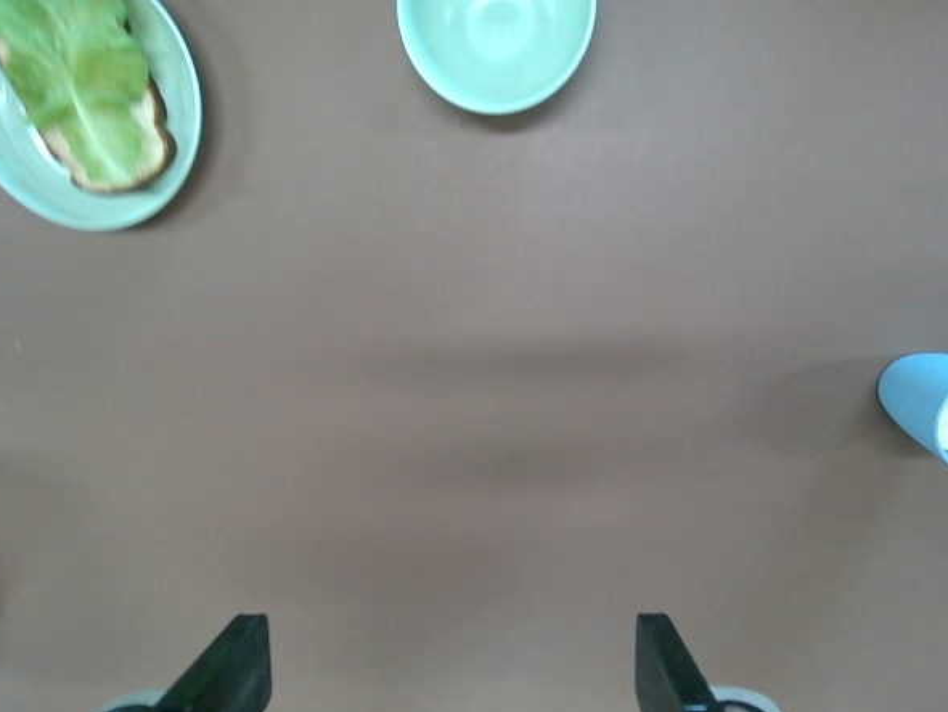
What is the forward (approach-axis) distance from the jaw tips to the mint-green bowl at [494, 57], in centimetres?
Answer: 32.7 cm
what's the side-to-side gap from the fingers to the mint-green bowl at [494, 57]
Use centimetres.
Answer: right 1.0 cm
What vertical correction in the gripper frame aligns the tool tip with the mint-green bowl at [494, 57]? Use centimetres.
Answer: up 28.7 cm
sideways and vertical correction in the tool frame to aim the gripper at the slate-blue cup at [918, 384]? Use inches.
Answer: right 12.8 in; up 1.6 in
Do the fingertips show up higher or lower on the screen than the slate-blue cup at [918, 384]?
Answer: lower
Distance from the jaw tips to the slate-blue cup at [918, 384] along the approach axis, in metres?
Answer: 0.300 m
